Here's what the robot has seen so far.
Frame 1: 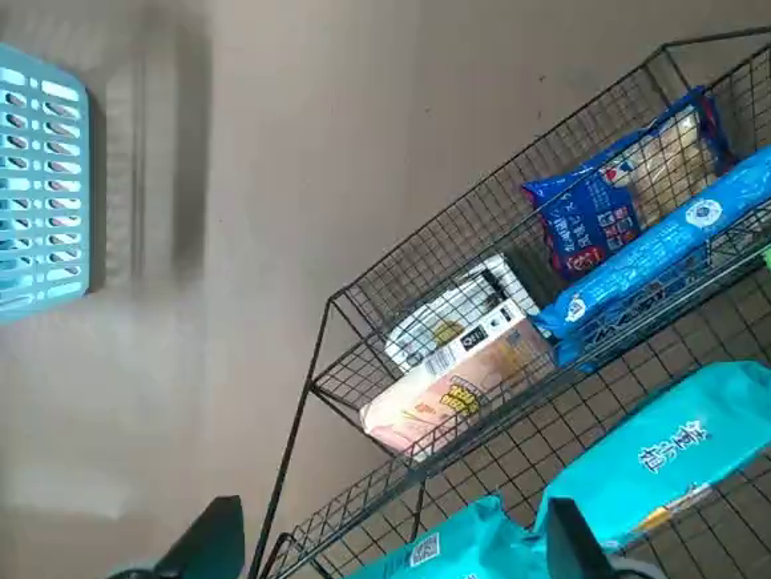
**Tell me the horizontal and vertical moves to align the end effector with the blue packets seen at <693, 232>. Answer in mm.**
193 millimeters right / 93 millimeters up

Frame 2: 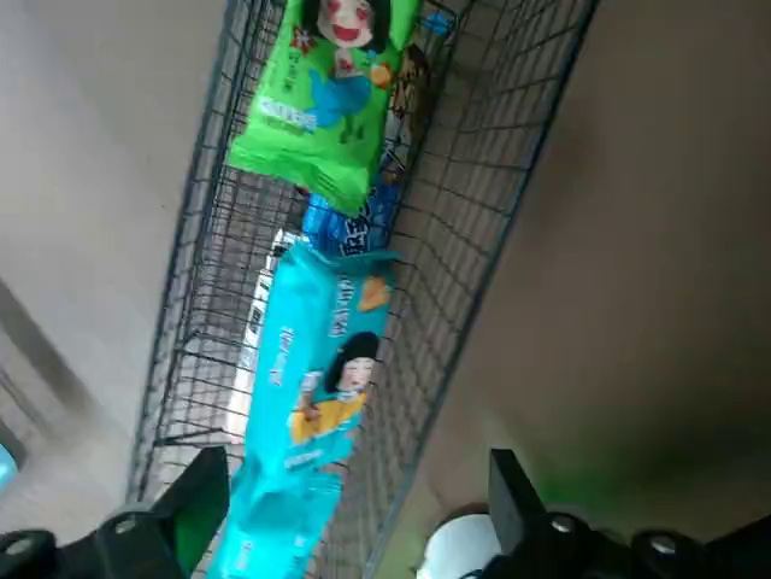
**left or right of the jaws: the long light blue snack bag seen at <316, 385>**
Left

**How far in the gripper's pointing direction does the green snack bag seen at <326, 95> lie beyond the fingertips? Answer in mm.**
23 millimeters

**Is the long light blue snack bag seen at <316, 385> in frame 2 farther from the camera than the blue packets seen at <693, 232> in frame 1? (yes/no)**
No

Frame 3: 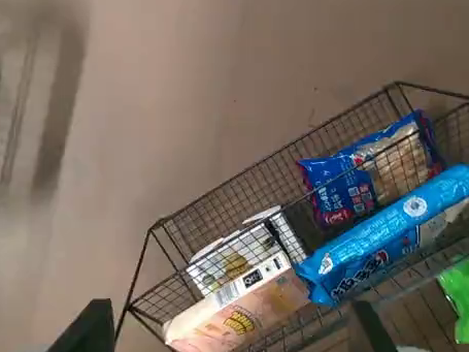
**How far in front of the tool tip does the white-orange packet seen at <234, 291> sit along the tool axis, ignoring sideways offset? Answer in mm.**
252 millimeters

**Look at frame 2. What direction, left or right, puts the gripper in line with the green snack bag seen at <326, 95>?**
Left

